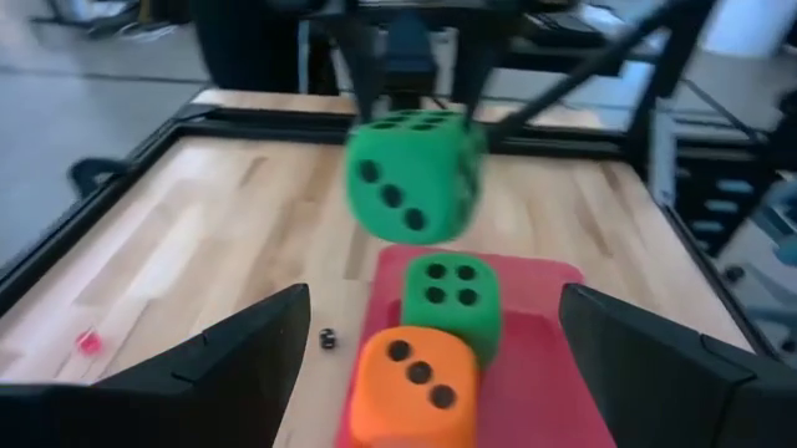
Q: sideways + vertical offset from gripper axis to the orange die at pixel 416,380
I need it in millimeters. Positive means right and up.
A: -1, -129
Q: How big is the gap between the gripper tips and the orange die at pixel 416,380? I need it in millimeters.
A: 174
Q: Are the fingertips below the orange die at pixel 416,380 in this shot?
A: no
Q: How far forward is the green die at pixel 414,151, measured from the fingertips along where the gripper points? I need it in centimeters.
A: 15.1
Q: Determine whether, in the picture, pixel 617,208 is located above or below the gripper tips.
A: above
